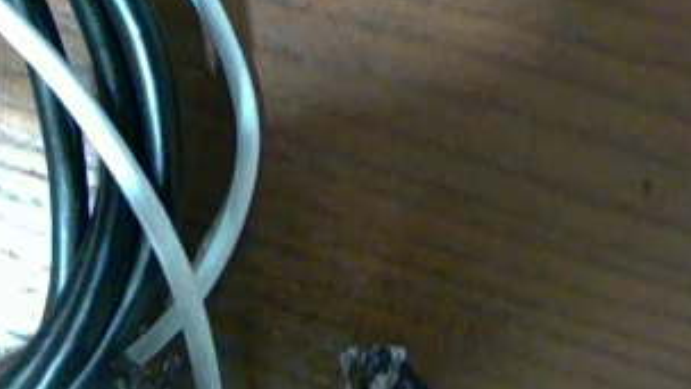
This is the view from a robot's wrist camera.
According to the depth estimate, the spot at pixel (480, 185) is 97 mm from the camera.
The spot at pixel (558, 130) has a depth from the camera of 96 mm.
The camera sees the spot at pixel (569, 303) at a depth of 99 mm.
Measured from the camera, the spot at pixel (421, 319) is 99 mm away.
